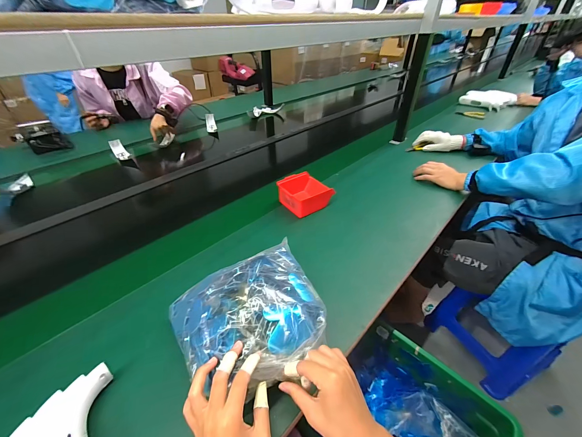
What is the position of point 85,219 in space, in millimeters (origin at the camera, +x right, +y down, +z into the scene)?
(-1402, 6, 1703)

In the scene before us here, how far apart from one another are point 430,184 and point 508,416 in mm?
601

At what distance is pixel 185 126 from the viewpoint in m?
1.326

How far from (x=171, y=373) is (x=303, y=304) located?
0.281 meters

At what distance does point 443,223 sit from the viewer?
655 millimetres

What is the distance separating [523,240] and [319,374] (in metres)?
0.852

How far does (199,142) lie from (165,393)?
4.128 feet

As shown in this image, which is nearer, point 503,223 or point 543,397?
point 503,223

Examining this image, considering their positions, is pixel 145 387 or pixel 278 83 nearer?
pixel 145 387

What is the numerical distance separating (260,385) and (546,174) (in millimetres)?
754

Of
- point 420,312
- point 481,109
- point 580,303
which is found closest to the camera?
point 580,303

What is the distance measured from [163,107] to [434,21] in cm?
112.0

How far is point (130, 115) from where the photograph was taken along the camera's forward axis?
4.464ft

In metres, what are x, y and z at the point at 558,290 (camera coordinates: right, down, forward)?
(0.743, 0.199, 0.693)

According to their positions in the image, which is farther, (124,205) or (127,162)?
(124,205)

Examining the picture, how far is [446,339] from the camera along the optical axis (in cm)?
108.6

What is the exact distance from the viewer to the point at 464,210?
1035mm

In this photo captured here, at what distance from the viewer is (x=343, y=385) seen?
28.7 cm

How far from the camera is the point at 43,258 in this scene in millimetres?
1517

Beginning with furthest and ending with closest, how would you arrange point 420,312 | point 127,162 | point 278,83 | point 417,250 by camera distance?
point 278,83, point 420,312, point 127,162, point 417,250

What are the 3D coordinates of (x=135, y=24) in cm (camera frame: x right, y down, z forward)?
(-21.9, -27.1, 35.0)

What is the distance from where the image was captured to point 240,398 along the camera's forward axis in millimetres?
277

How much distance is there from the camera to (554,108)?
2.481 feet
